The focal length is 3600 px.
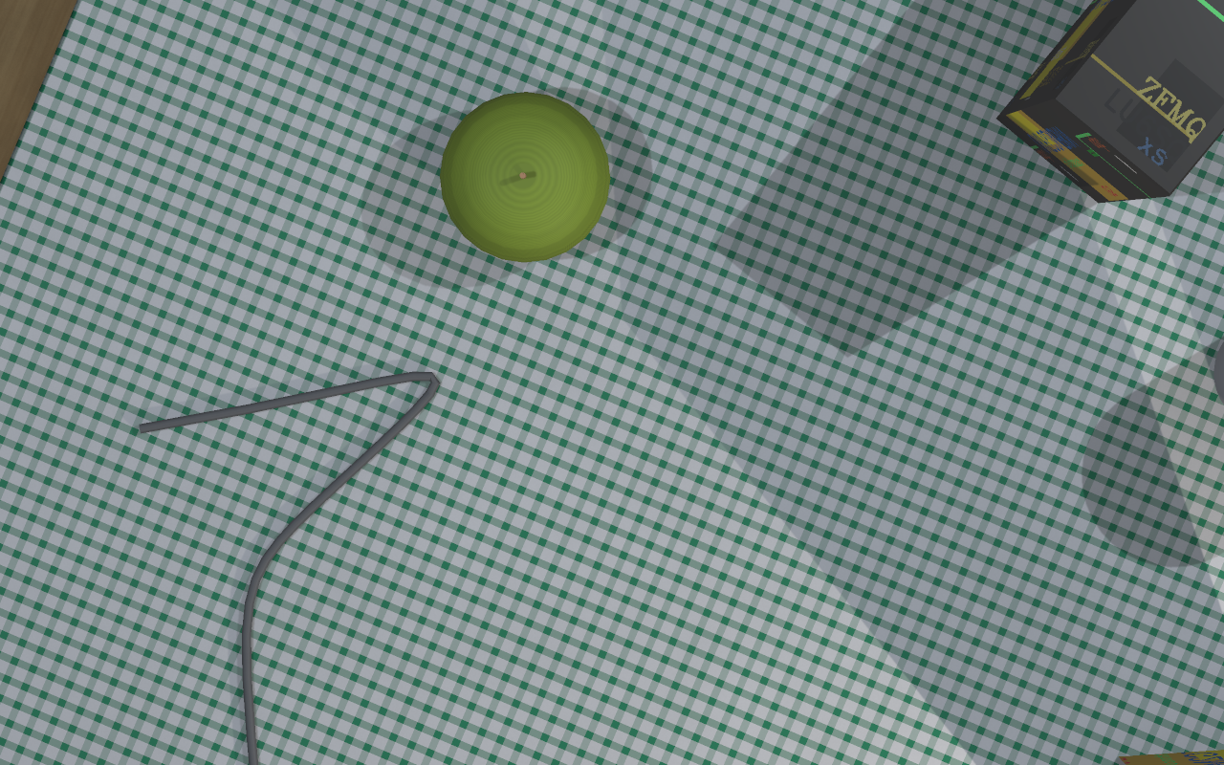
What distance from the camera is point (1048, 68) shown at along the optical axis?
4.951 ft

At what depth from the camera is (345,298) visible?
1.577 metres

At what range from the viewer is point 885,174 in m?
1.575

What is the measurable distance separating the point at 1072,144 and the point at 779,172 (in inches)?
6.54

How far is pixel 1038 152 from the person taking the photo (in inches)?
61.71

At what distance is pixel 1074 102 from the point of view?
1.369 m

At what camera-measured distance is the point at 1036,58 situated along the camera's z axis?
5.160 ft

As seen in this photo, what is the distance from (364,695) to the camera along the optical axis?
1583mm

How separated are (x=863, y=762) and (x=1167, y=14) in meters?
0.389

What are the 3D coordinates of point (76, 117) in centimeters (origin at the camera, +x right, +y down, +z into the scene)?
(-23.4, -11.6, 157.4)

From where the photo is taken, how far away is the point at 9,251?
1.576m

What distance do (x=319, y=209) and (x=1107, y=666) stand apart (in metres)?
0.400

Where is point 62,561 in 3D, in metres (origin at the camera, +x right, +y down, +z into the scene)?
(-0.241, 0.079, 1.581)

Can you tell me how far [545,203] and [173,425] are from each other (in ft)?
0.656

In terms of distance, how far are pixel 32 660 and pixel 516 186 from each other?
30.6 centimetres

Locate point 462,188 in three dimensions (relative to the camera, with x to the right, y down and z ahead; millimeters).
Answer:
(-63, -82, 1517)

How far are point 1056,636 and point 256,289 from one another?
38.3 centimetres

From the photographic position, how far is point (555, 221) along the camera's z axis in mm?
1515
